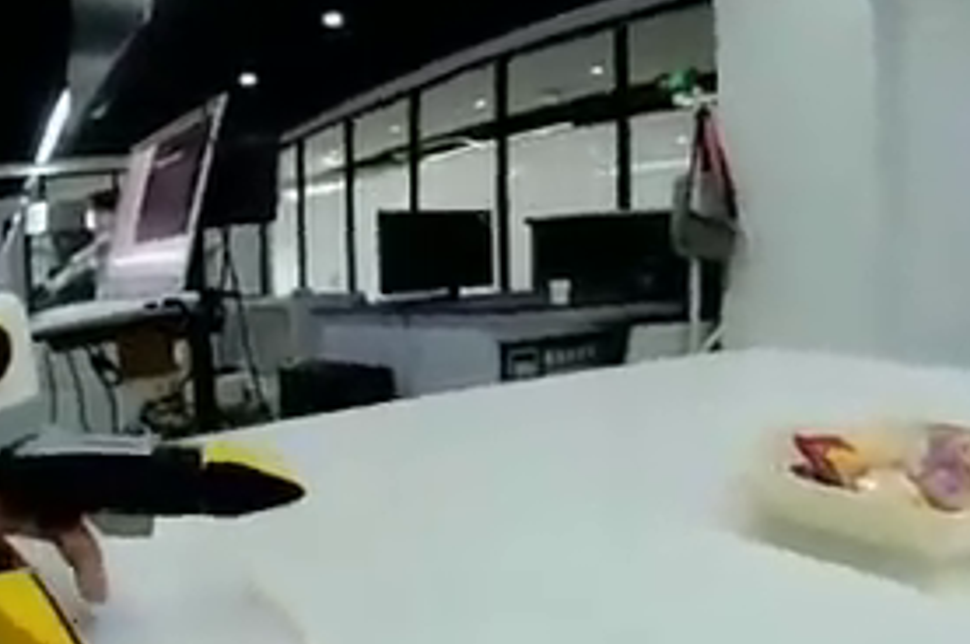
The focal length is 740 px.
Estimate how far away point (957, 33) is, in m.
2.13
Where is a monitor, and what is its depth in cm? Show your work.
Pixel: (428, 250)
Endpoints: (379, 252), (492, 252)
Apparent span = 492 - 379 = 113 px
Actual span ≈ 49.2 cm
Depth = focal length × actual span / apparent span = 740 × 49.2 / 113 = 322.2 cm
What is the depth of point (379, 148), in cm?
509.7
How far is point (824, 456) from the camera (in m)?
0.42
